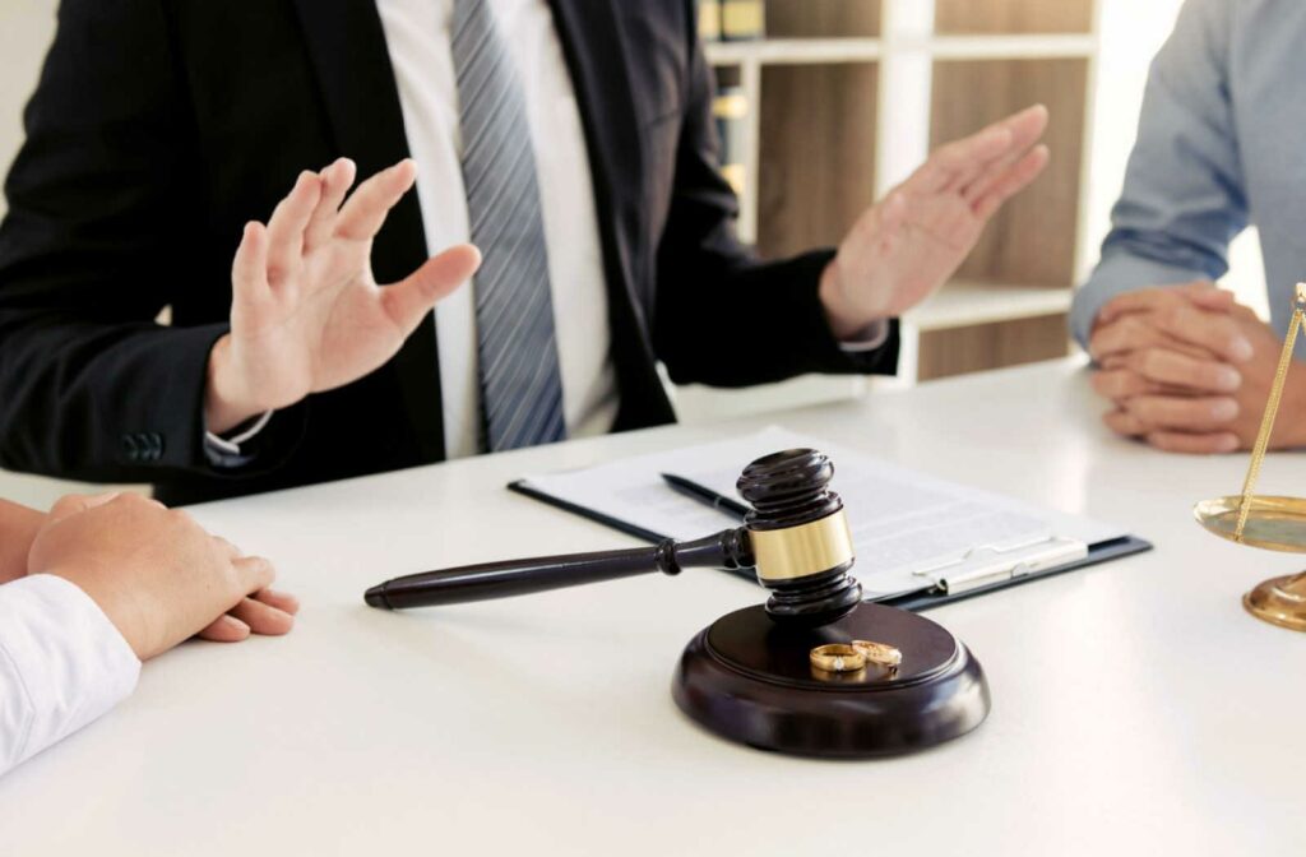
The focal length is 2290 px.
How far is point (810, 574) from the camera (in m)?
0.831
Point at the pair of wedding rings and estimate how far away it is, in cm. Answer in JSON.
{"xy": [855, 656], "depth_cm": 82.1}
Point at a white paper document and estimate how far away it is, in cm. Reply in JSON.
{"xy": [875, 505], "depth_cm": 105.7}
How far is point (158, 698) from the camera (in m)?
0.859
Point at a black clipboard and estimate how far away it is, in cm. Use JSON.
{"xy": [911, 597], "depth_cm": 94.3}
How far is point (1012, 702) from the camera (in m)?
0.851
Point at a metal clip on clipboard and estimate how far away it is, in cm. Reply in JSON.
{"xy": [1003, 564], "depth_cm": 96.7}
